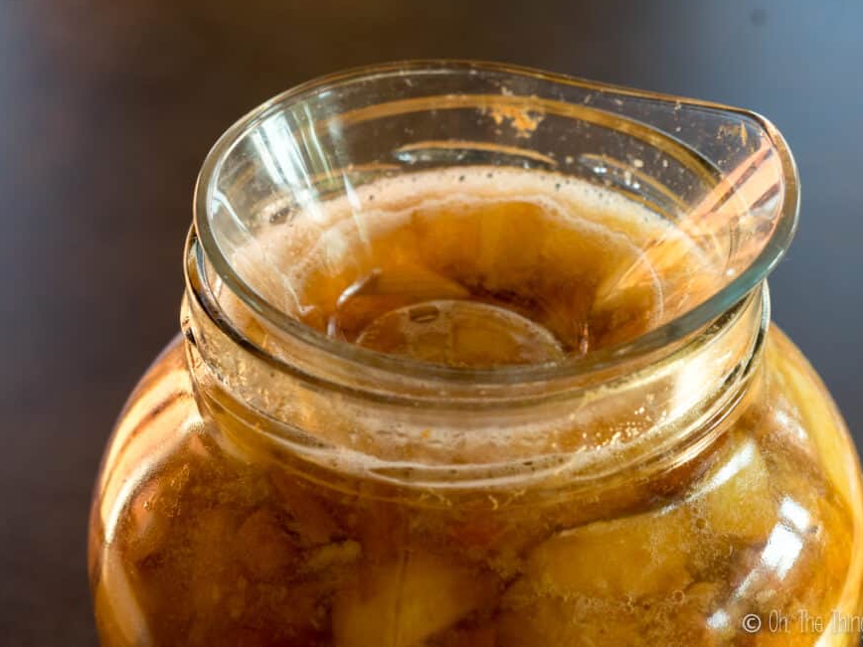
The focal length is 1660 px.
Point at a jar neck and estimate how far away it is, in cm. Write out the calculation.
Position in the image: (463, 410)
Opposite edges: (198, 390), (732, 414)
Size in pixels = sqrt((732 - 198)**2 + (414 - 390)**2) = 535 px
Real size ~ 9.2 cm
Distance = focal length * real size / size in pixels = 1660 * 9.2 / 535 = 28.5 cm
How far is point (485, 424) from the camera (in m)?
0.281
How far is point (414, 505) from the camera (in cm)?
28.8
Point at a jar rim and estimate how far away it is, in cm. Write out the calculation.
Position in the image: (507, 374)
Opposite edges: (193, 223), (776, 263)
Size in pixels = sqrt((776 - 193)**2 + (263 - 223)**2) = 584 px
Real size ~ 9.9 cm
Distance = focal length * real size / size in pixels = 1660 * 9.9 / 584 = 28.1 cm
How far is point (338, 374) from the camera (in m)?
0.282
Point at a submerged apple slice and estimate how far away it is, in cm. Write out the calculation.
Position in the image: (615, 557)
Opposite edges: (526, 572), (691, 543)
Size in pixels = sqrt((691 - 526)**2 + (572 - 543)**2) = 168 px
Real size ~ 2.9 cm
Distance = focal length * real size / size in pixels = 1660 * 2.9 / 168 = 28.7 cm
